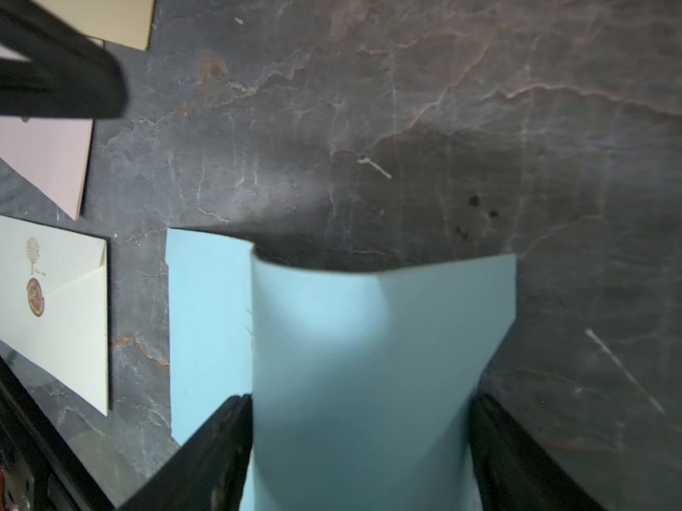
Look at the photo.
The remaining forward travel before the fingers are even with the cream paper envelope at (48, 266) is 0.14 metres.
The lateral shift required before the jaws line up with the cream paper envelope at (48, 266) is 0.24 metres to the left.
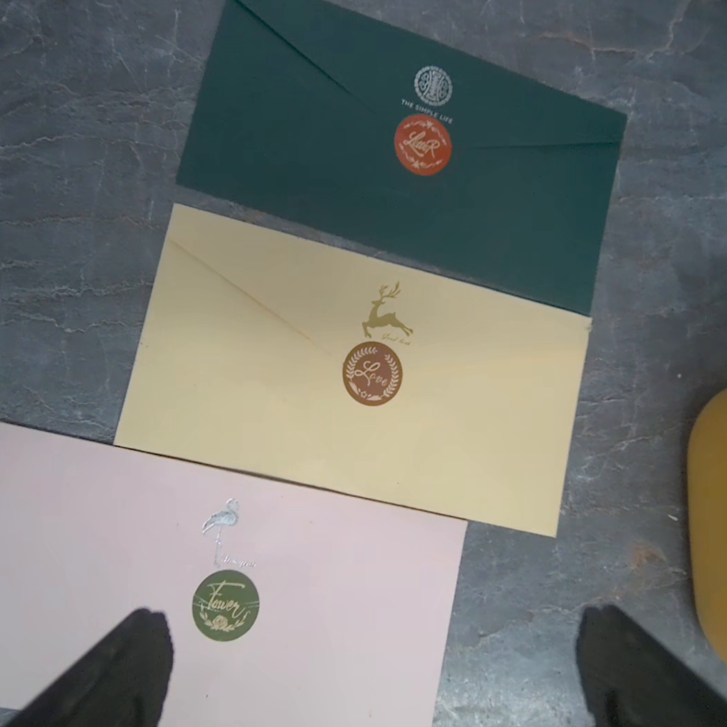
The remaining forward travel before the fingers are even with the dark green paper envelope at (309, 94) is 0.20 metres.
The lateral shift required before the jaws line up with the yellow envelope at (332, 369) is 0.02 metres to the left.
